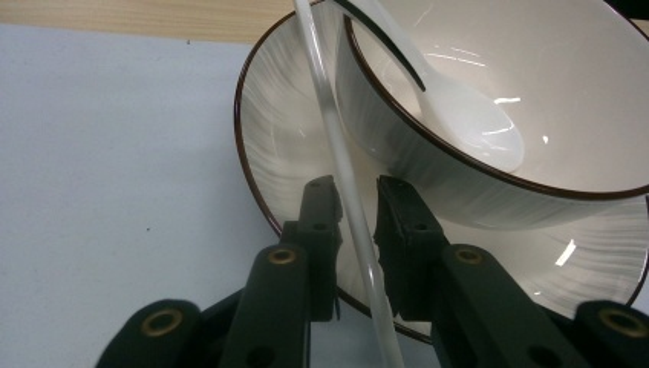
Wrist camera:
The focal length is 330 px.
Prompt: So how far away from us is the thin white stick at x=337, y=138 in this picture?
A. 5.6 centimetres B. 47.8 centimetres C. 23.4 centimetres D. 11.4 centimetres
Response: D

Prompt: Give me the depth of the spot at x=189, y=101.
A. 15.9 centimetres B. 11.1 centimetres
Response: A

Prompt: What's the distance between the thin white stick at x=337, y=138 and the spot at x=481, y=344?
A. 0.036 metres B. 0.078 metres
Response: B

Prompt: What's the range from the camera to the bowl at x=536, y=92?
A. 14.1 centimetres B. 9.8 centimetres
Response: A

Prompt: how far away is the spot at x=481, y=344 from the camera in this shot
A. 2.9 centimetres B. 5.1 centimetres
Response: B

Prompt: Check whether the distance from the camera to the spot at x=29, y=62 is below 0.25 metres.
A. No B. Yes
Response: B

